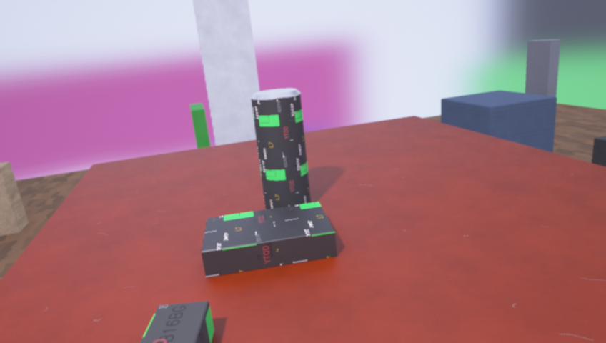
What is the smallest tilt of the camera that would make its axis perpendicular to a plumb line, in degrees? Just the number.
17
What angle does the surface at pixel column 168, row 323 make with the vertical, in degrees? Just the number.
90
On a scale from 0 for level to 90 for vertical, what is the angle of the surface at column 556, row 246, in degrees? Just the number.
0
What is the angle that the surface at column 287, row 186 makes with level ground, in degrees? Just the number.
90
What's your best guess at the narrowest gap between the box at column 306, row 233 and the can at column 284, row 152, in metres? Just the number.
0.03
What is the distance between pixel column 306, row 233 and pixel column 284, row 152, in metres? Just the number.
0.11
